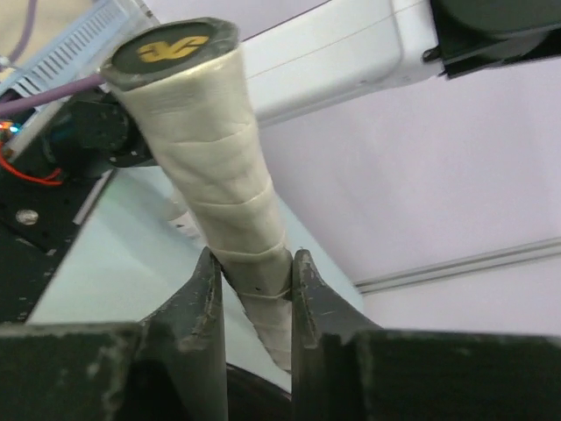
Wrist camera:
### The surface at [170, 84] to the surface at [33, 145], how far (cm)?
33.4 cm

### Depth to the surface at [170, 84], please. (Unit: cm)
7.4 cm

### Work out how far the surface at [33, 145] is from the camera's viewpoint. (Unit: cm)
33.4 cm

